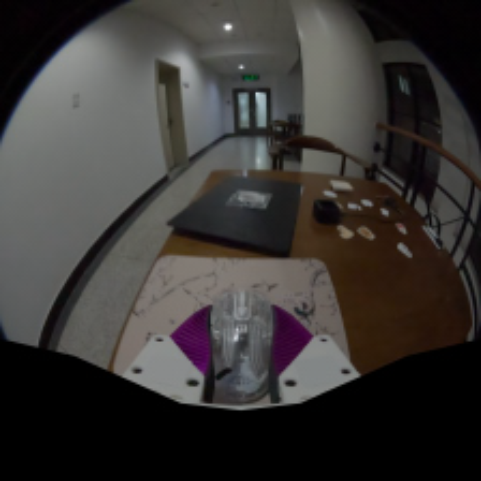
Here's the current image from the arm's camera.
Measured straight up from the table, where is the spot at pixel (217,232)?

It's 0.7 inches up.

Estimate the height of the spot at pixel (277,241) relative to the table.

It's 0.6 inches up.

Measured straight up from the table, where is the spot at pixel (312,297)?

Its height is 0.0 inches.

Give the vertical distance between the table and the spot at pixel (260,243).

It's 0.6 inches up.

